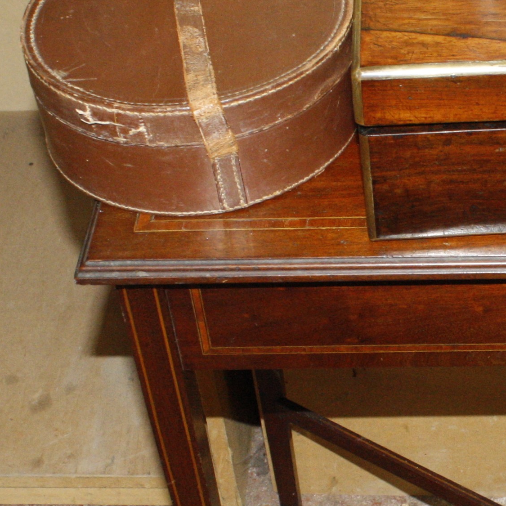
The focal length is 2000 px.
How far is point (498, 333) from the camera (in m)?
1.310
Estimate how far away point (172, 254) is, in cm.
124.9
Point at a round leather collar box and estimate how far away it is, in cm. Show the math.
Pixel: (194, 66)
Edge pixels: (34, 89), (347, 44)
Apparent span = √((347 − 34)² + (89 − 44)²) = 316 px
Actual span ≈ 20.2 cm
Distance from the camera = focal length × actual span / apparent span = 2000 × 20.2 / 316 = 127.8 cm
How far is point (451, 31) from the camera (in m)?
1.228
